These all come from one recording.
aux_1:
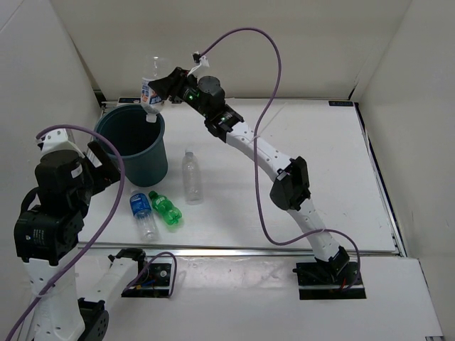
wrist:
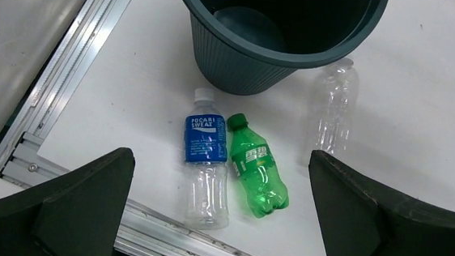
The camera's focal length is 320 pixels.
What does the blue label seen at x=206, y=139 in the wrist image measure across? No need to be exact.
2 in
